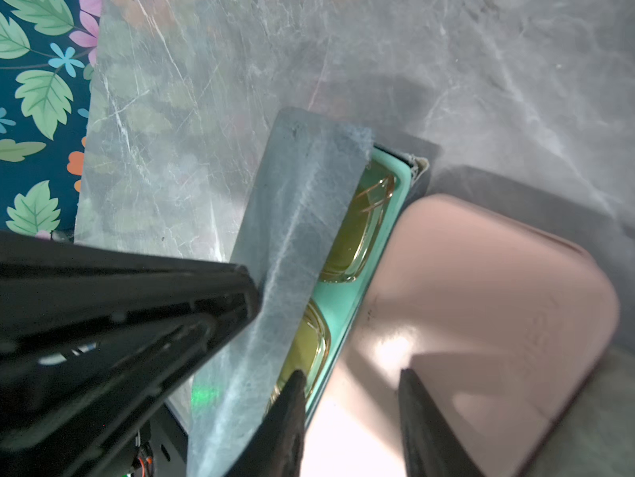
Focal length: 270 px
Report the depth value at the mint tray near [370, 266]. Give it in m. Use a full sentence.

The camera sees the mint tray near [370, 266] at a depth of 0.107 meters.

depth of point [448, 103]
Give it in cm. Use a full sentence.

Point [448, 103] has a depth from the camera of 11.0 centimeters.

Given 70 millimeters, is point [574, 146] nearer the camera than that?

nope

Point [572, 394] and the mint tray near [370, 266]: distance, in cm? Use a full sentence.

The 3D distance between point [572, 394] and the mint tray near [370, 266] comes to 6.9 centimeters.

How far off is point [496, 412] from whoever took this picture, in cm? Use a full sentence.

Seen from the camera, point [496, 412] lies at a depth of 7.8 centimeters.

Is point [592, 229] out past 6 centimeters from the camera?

yep

